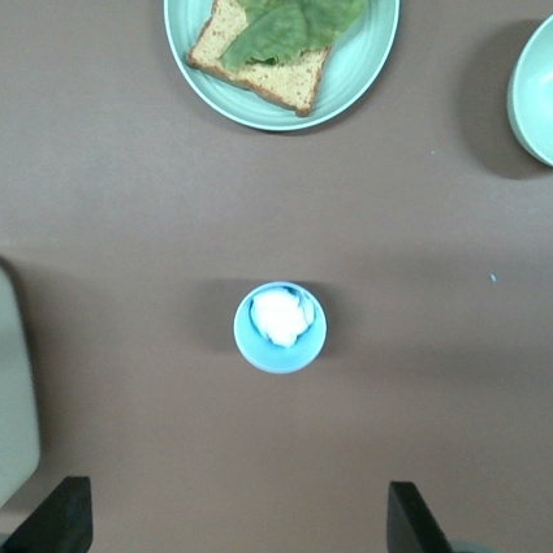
For the fingertips to be even with the cup seen at (x=281, y=328), the arm must advance 12 inches.
To line up with the cup seen at (x=281, y=328), the gripper must shift right.
